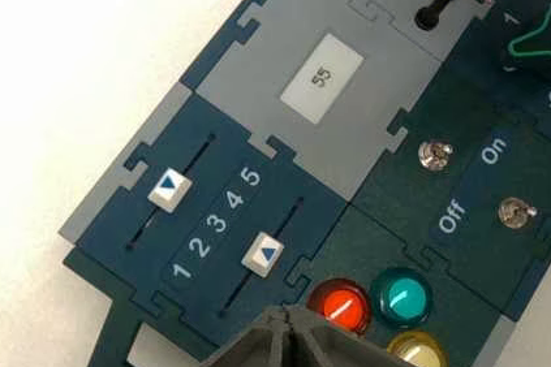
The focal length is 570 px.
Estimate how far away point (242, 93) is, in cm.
29.9
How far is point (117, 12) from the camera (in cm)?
38.8
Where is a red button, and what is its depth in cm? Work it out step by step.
Location: (338, 298)
Edge pixels: (318, 287), (369, 318)
Span in the image = sqrt((369 - 318)^2 + (318 - 287)^2) = 60 px
Physical span: about 3.0 cm
Depth = focal length * physical span / span in the image = 570 * 3.0 / 60 = 28.5 cm
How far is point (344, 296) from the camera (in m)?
0.28
